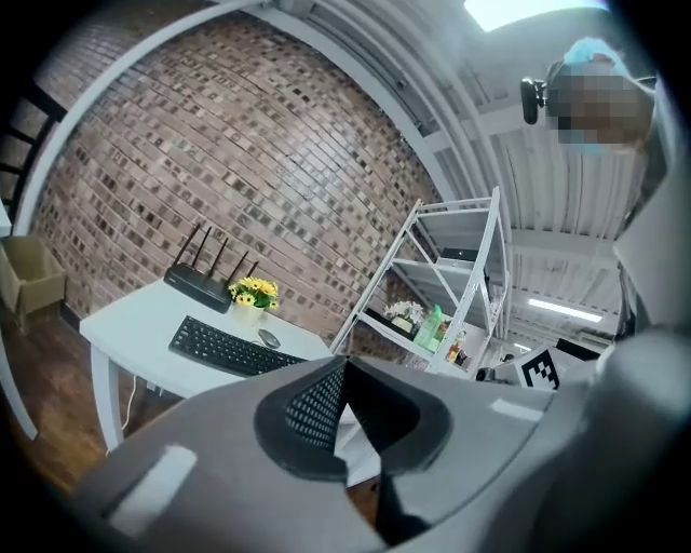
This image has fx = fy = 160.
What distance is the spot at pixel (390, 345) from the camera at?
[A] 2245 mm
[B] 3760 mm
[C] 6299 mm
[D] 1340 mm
[D]

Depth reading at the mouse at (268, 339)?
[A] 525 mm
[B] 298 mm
[A]

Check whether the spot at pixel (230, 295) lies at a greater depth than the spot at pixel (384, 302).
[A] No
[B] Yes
[A]

